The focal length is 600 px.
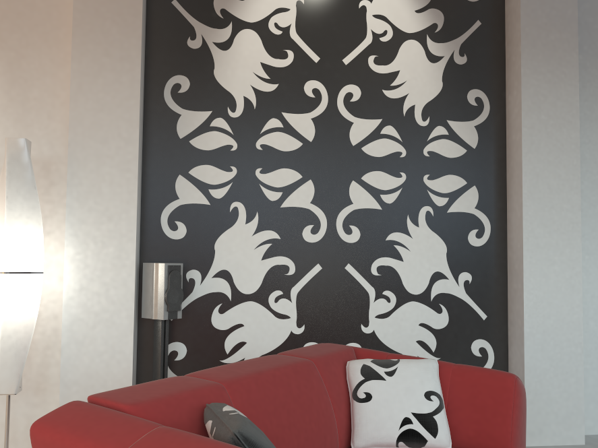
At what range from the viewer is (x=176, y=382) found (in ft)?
6.31

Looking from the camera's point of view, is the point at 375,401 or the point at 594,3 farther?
the point at 594,3

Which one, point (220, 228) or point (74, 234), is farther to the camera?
point (220, 228)

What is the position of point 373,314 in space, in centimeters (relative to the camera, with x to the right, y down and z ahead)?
(48, 58, 386)

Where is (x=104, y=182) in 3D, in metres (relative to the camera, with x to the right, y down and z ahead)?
(-1.13, -0.24, 3.45)

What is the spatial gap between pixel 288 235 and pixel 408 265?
32.0 inches

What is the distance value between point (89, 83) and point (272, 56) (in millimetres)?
1150

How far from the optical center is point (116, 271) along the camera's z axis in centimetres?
343

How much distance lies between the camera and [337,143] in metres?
3.89

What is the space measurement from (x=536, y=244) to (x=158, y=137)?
2.48m

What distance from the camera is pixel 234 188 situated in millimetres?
3769

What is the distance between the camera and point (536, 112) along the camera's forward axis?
12.8 feet

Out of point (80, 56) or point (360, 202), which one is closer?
point (80, 56)

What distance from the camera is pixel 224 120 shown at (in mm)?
3783

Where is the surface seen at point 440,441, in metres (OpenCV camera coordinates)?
(0.56, 0.86, 2.38)

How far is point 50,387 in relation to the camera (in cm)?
353

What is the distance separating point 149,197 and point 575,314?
9.17 feet

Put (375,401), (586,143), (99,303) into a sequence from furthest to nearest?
(586,143) > (99,303) > (375,401)

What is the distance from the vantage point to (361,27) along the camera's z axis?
396cm

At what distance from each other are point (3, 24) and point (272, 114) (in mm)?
1727

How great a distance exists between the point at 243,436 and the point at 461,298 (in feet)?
9.07

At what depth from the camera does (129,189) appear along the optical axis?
347cm

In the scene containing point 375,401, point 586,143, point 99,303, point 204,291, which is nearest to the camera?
point 375,401
